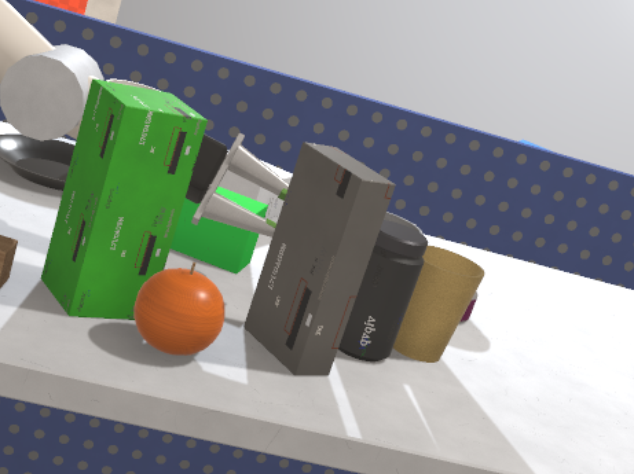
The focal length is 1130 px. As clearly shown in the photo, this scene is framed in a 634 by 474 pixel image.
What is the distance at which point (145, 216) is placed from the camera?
36.57 inches

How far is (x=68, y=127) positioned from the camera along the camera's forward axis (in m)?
1.01

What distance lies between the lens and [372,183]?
91.9cm

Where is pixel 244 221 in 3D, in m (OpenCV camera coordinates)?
(-0.067, -0.014, 1.034)

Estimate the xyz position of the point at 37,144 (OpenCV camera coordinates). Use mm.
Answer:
(-327, -108, 1318)

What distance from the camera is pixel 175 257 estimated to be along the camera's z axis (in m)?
1.15

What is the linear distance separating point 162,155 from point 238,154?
14.1cm

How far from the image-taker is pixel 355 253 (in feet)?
3.09

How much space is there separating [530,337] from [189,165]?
51.0cm

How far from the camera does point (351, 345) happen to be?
103.5cm

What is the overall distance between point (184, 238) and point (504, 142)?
744 millimetres

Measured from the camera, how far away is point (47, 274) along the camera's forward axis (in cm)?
97.4

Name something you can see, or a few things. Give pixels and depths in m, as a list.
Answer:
- jar [384,293]: 1.018 m
- cup [438,304]: 1.063 m
- box [121,198]: 0.911 m

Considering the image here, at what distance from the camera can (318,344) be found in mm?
961

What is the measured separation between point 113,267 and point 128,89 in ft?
0.48
